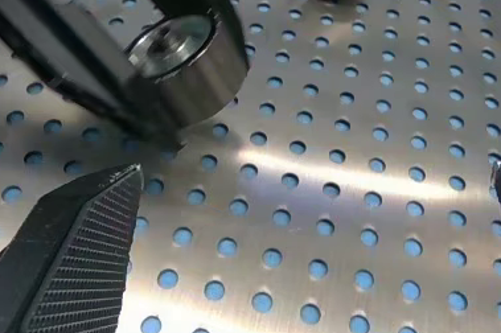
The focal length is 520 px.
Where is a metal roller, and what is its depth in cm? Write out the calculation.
Position in the image: (188, 54)
Edge pixels: (159, 88), (229, 34)
Span in pixels = sqrt((229 - 159)^2 + (88 - 34)^2) = 88 px
Real span ≈ 3.2 cm
Depth = focal length * real span / span in pixels = 520 * 3.2 / 88 = 18.9 cm
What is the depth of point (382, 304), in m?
0.168
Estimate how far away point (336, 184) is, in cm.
19.5
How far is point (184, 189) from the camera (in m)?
0.188
